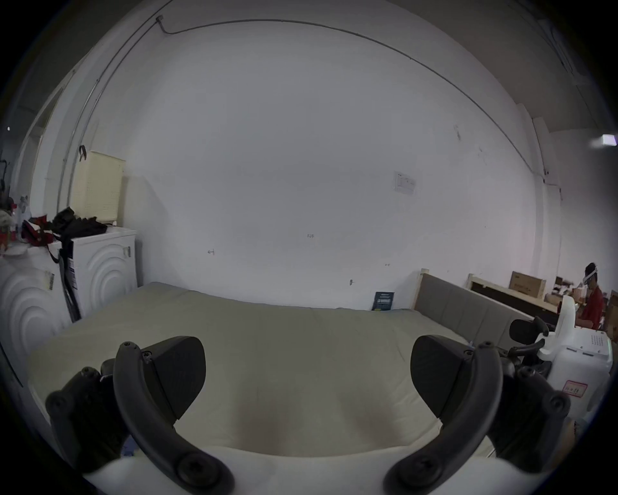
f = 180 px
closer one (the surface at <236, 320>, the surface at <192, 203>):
the surface at <236, 320>
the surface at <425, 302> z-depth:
1.156 m
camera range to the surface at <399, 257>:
1.290 m
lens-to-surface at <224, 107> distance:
0.961 m
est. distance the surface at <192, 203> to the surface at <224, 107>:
0.727 m
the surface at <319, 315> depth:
1.020 m
